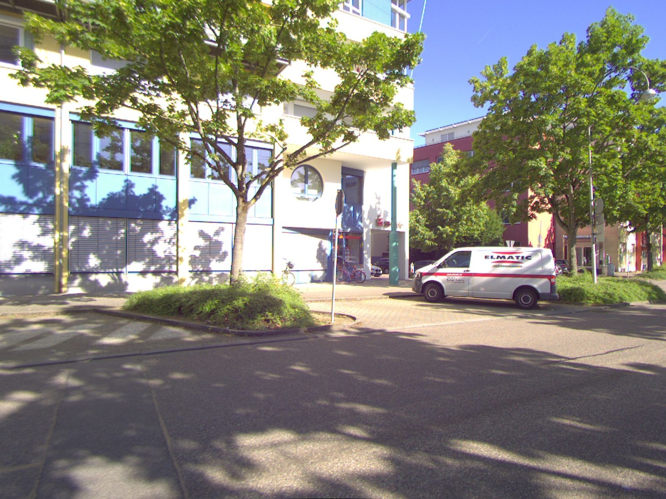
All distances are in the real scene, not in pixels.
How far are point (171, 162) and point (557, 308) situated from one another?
14669 millimetres

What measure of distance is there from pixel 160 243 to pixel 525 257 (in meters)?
13.3

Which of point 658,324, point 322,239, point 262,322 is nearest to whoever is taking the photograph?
point 262,322

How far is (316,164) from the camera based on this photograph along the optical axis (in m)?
21.3

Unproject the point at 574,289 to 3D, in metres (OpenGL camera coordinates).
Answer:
(8.79, -1.40, -14.87)

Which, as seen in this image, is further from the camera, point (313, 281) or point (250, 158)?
point (313, 281)

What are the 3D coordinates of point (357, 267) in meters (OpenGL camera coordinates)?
(1.30, -0.92, -21.96)

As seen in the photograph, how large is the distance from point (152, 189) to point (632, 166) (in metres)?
19.7

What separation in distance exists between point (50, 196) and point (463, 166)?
1591 centimetres

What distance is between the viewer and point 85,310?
1048 centimetres

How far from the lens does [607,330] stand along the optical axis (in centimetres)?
883

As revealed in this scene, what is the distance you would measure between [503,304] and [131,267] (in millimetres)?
13424

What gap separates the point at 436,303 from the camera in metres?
13.3

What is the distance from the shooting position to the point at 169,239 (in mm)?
16137

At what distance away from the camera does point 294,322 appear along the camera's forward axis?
8.65 m

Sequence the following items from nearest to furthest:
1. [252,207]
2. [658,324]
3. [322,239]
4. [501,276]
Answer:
1. [658,324]
2. [501,276]
3. [252,207]
4. [322,239]

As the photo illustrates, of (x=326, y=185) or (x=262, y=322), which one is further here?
(x=326, y=185)

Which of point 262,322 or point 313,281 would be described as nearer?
point 262,322

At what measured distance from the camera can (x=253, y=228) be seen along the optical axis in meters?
17.8

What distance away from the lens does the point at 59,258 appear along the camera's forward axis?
46.4 feet

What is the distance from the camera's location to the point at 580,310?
12424 mm

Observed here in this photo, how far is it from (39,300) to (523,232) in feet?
137

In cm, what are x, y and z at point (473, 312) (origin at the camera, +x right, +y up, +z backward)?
(389, -169, -1131)
